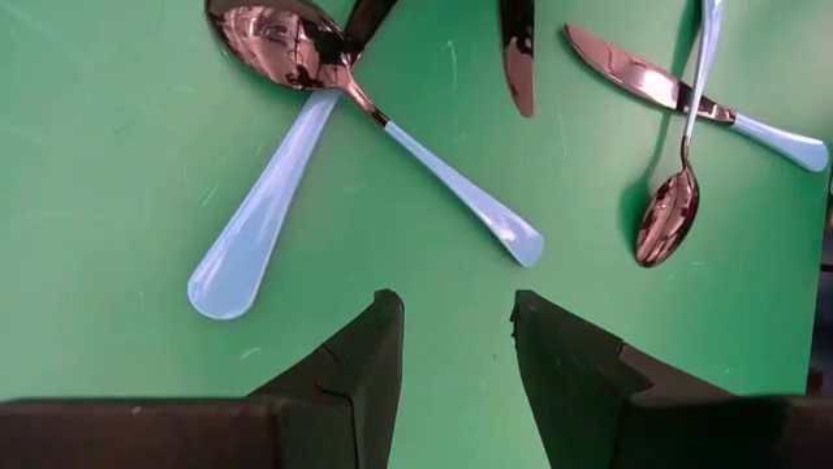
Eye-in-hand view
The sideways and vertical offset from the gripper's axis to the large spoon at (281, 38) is 6.0 cm left and 7.2 cm up.
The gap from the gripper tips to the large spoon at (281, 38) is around 11.6 cm.
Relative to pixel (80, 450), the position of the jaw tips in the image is higher.
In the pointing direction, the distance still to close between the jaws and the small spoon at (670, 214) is 11.9 cm.
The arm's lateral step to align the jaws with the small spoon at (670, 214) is 12.4 cm right.
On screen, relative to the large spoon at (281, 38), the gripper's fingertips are lower.
